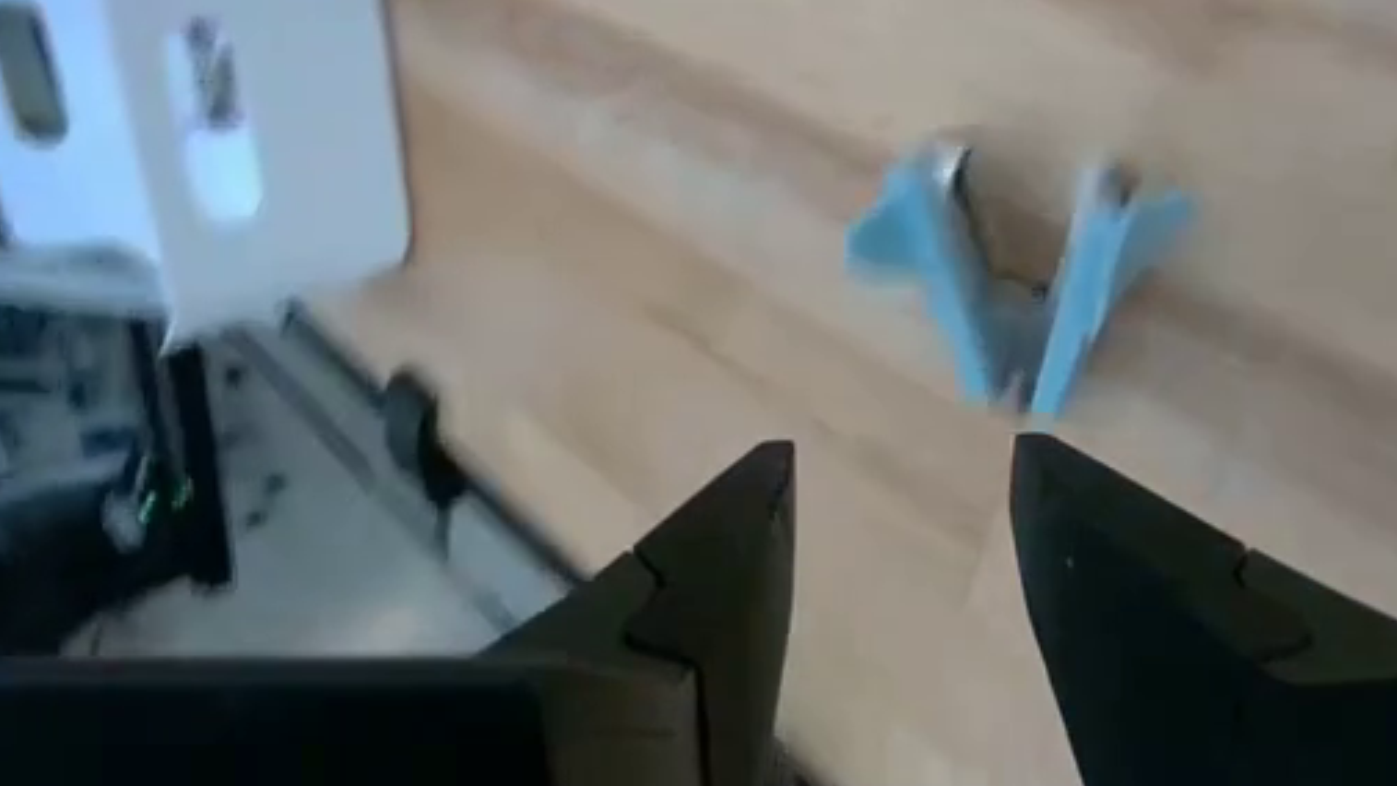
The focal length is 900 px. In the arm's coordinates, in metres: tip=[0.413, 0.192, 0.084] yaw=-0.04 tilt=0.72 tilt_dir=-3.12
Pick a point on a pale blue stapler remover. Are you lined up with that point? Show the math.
Pale blue stapler remover: pixel (1016, 330)
Where the gripper would land if lowered vertically: (1112, 323)
Offset right in the image ≈ -0.022 m
Offset up in the image ≈ -0.010 m
Image right, in the arm's axes = (cos(yaw), sin(yaw)) = (cos(-0.04), sin(-0.04)) = (0.999, -0.040)
Image up, in the arm's axes = (-sin(yaw), cos(yaw)) = (0.040, 0.999)
Move = offset right × image right + offset up × image up = -0.022 × (0.999, -0.040) + (-0.010) × (0.040, 0.999) = (-0.022, -0.009) m
Goal = tip + move = (0.413, 0.192) + (-0.022, -0.009) = (0.391, 0.183) m
Length of the move = √((-0.022)² + (-0.009)²) = 0.024 m
Lined up (within 0.02 m)? 0.024 ≥ 0.02, so no
